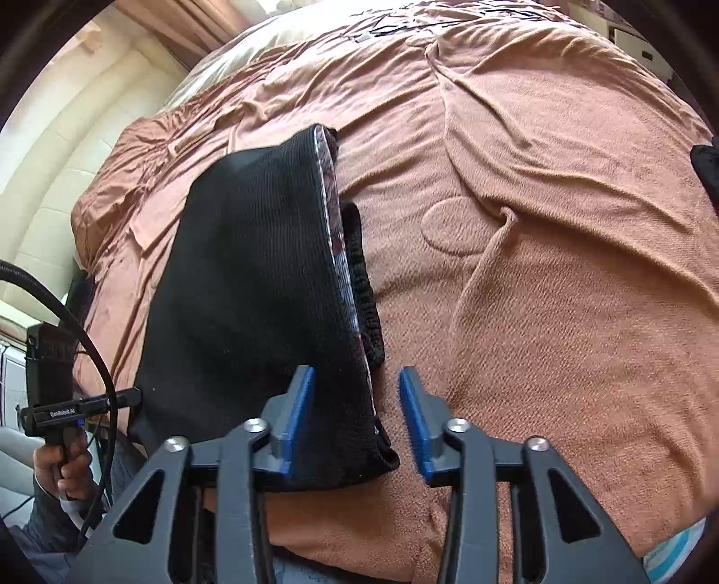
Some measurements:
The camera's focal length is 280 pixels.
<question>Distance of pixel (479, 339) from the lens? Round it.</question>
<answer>It's 16cm away.</answer>
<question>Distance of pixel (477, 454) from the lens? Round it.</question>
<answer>It's 7cm away.</answer>
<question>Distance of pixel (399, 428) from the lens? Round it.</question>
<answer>It's 15cm away.</answer>
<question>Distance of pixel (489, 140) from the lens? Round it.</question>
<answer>It's 19cm away.</answer>
